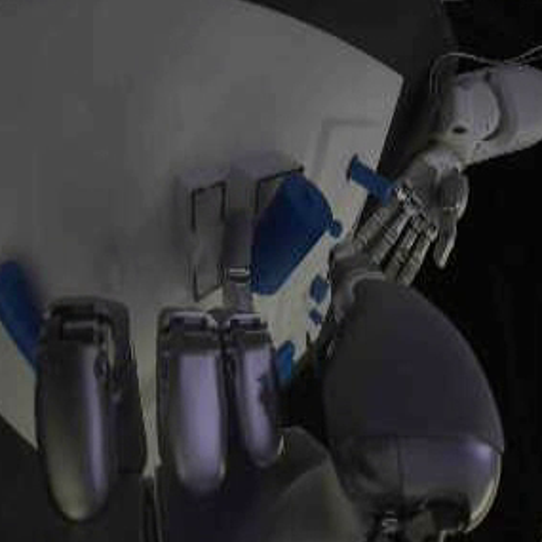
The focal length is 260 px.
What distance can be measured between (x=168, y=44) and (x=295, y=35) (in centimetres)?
7.6

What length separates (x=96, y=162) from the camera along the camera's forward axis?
0.081 m

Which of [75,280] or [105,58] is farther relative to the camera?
[75,280]

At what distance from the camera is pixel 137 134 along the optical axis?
0.294 feet

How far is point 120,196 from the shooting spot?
0.313 feet

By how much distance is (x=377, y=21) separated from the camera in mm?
174

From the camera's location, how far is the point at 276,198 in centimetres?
14.1

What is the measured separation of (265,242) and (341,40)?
0.132 meters

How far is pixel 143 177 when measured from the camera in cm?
10.0

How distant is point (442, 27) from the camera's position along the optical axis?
297mm

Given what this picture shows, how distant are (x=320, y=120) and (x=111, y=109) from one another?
0.144 meters

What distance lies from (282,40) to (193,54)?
54 millimetres

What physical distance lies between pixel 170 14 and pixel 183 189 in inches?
2.36

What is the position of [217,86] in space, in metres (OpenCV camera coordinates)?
(-0.025, -0.067, 0.106)

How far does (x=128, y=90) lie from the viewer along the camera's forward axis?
7.8 centimetres

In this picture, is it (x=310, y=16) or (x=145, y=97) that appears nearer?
(x=145, y=97)

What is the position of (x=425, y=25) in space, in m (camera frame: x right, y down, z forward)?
(0.200, -0.266, 0.248)

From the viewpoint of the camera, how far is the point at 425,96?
374 mm

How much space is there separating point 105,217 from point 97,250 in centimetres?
1.2

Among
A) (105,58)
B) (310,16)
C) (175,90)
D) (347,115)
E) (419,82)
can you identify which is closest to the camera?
(105,58)

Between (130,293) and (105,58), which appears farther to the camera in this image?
(130,293)

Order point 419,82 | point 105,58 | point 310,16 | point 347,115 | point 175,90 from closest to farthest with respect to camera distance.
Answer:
point 105,58 → point 175,90 → point 310,16 → point 347,115 → point 419,82

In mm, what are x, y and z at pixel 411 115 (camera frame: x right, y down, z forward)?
(228, -208, 356)
